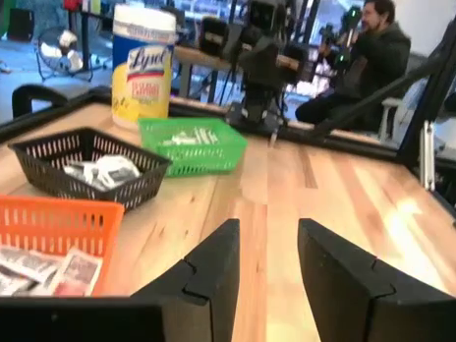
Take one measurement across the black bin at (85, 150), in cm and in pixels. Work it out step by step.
Real size ≈ 17.6 cm
Opposite edges: (17, 143), (158, 190)
Size in the image = √((158 - 17)² + (190 - 143)²) = 149 px
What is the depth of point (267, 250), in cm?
36.9
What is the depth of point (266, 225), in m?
0.415
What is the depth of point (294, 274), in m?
0.340
